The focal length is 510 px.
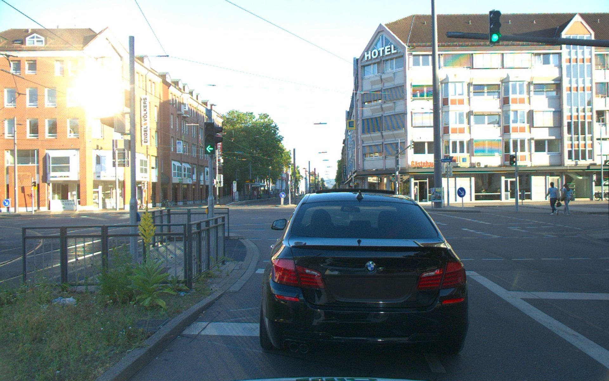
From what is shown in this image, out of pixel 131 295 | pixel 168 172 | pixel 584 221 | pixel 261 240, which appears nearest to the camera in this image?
pixel 131 295

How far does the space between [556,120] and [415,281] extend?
5989 cm

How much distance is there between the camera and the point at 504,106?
187 feet

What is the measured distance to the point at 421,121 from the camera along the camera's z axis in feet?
186

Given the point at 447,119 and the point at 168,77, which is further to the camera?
the point at 168,77

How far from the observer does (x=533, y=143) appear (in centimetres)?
5708

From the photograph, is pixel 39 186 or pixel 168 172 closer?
pixel 39 186

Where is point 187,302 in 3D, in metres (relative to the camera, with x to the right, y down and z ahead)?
(-1.59, 1.43, 6.67)

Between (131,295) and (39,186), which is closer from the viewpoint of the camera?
(131,295)

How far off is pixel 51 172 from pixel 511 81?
51.4 m

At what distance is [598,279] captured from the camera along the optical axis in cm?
887

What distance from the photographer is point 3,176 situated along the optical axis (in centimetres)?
5633

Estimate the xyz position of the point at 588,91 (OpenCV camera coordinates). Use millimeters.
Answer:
(30893, -10162, 56771)

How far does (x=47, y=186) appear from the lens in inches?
2231

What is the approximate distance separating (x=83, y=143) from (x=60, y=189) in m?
8.44

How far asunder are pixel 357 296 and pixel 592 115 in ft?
203

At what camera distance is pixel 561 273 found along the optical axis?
370 inches

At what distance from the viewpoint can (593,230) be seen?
60.0 feet

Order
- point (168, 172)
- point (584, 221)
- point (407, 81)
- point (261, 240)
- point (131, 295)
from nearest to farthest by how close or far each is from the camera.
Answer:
1. point (131, 295)
2. point (261, 240)
3. point (584, 221)
4. point (407, 81)
5. point (168, 172)

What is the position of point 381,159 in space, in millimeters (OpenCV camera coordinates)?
(8295, -3064, 59081)

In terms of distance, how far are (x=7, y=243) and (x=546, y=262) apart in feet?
53.2

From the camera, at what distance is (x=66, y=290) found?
25.0 feet

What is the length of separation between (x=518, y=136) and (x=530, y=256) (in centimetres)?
4869
